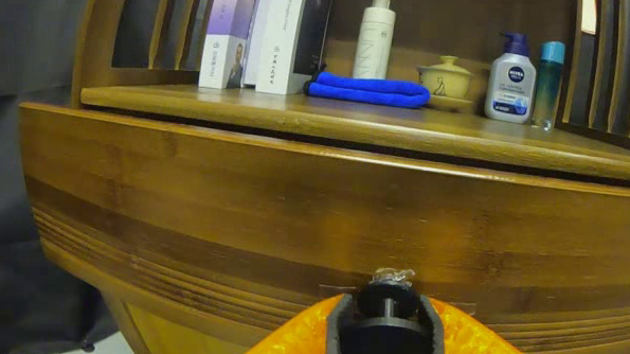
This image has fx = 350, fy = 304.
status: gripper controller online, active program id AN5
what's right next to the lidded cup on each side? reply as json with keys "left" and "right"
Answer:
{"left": "folded blue cloth", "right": "nivea pump bottle"}
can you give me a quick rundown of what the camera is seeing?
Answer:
it's a close view of a brown wooden cabinet with a wide drawer front below an open shelf. the shelf holds some boxes, a few bottles, a folded blue cloth and a small lidded cup. orange gripper fingers with a black part between them poke in at the bottom.
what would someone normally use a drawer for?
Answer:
it's used for storing things out of sight while keeping them easy to reach.
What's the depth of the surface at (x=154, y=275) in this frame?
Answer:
20.3 cm
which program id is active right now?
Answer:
the active program id is AN5.
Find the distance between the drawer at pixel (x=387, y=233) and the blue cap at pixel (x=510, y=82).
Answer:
34.4 cm
